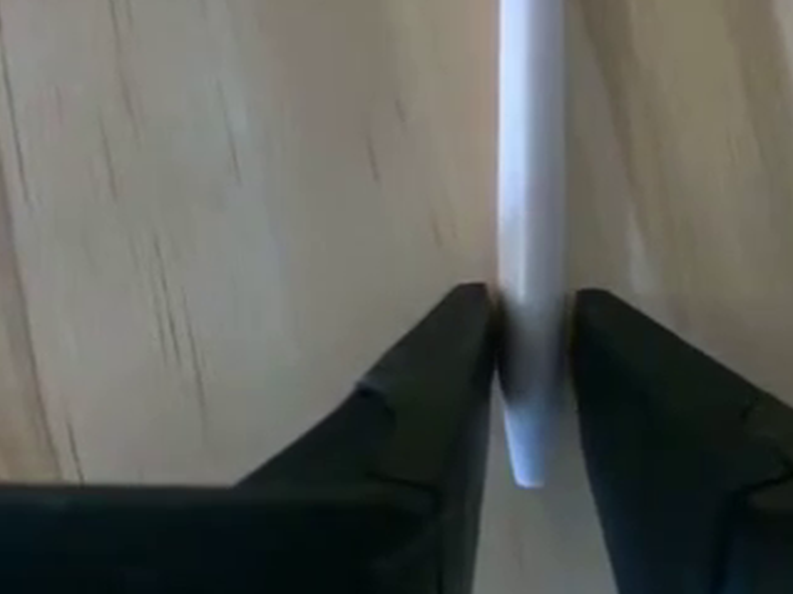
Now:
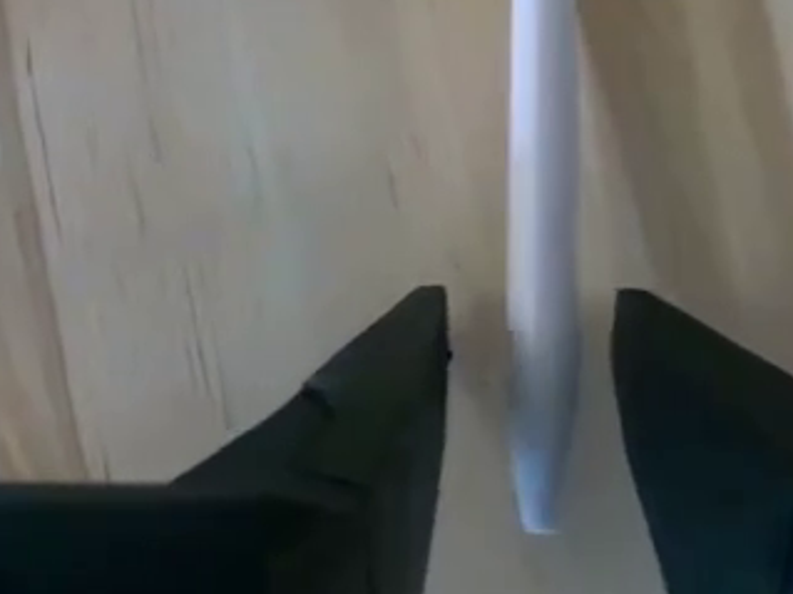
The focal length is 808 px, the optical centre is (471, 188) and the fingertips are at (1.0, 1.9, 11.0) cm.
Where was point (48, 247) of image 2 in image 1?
[15, 213]
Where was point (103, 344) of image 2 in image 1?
[73, 310]
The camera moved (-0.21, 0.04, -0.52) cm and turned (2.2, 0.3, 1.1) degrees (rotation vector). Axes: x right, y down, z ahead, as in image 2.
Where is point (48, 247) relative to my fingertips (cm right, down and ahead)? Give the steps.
Same point in image 1: (15, 213)
Lens distortion: small
Without the rotation = (15, 213) rotated by (-2.2, -0.3, -1.1) degrees = (9, 253)
Parallax in x = 9 − 48 = -39 px
Pixels from centre = 9 − 471 = -462 px
Depth = (focal length × move right − pixels from centre × move ahead) ÷ parallax = (808 × (-0.21) − (-462) × (-0.52)) ÷ (-39) = (-169.68 − 240.24) ÷ (-39) = -409.92 ÷ (-39) = 10.5 cm
Right of the camera = (x − centre x) × depth ÷ focal length = (48 − 471) × 10.5 ÷ 808 = -5.5 cm
Down from the camera = (y − centre y) × depth ÷ focal length = (247 − 188) × 10.5 ÷ 808 = 0.8 cm
From the fingertips = (right, down, depth) − fingertips = (-5.5, 0.8, 10.5) − (1.0, 1.9, 11.0) = (-6.5, -1.1, -0.5) cm
Between the fingers? no
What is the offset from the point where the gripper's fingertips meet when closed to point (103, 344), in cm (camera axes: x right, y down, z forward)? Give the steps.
Same point in image 1: (73, 310)
Lens distortion: small
Without the rotation = (73, 310) rotated by (-2.2, -0.3, -1.1) degrees = (68, 350)
Parallax in x = 68 − 103 = -35 px
Pixels from centre = 68 − 471 = -403 px
Depth = (focal length × move right − pixels from centre × move ahead) ÷ parallax = (808 × (-0.21) − (-403) × (-0.52)) ÷ (-35) = (-169.68 − 209.56) ÷ (-35) = -379.24 ÷ (-35) = 10.8 cm
Right of the camera = (x − centre x) × depth ÷ focal length = (103 − 471) × 10.8 ÷ 808 = -4.9 cm
Down from the camera = (y − centre y) × depth ÷ focal length = (344 − 188) × 10.8 ÷ 808 = 2.1 cm
From the fingertips = (right, down, depth) − fingertips = (-4.9, 2.1, 10.8) − (1.0, 1.9, 11.0) = (-5.9, 0.2, -0.2) cm
Between the fingers? no
